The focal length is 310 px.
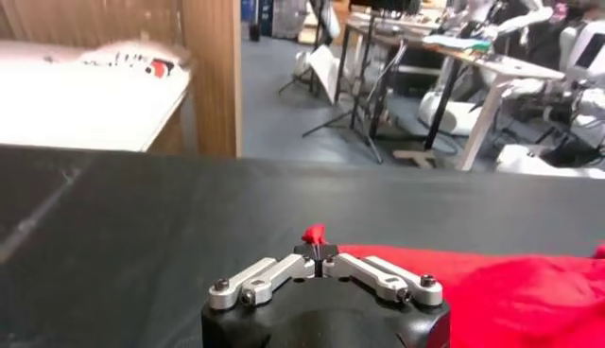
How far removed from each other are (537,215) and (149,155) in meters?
0.55

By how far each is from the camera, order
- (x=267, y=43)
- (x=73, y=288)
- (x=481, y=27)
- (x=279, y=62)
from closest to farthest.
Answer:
(x=73, y=288) < (x=481, y=27) < (x=279, y=62) < (x=267, y=43)

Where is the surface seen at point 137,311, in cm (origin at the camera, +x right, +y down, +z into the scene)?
(-13.3, 11.0, 24.7)

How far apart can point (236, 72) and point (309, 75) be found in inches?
114.72

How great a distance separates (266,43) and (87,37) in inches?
180.60

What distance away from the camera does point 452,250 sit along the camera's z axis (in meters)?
0.35

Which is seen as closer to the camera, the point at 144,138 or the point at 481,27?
the point at 144,138

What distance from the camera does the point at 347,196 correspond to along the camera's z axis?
0.41m

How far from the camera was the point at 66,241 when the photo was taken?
0.30 metres

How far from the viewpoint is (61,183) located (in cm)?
36.5

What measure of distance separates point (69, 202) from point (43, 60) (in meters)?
0.63

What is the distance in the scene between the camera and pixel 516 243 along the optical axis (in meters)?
0.37

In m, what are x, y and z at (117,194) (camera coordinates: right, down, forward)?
(-0.218, 0.023, 0.362)

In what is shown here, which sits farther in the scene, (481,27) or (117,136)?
(481,27)

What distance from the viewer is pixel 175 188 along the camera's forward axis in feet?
1.26

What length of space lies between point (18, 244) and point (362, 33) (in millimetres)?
2553

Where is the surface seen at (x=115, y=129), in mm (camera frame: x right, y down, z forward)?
(-318, -77, 523)

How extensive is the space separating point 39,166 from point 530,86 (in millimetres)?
2172

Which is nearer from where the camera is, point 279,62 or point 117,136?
point 117,136

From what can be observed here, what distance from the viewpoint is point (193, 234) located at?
12.72 inches

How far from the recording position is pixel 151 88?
0.67m

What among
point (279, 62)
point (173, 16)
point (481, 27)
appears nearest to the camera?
point (173, 16)

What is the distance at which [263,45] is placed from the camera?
5.14 metres
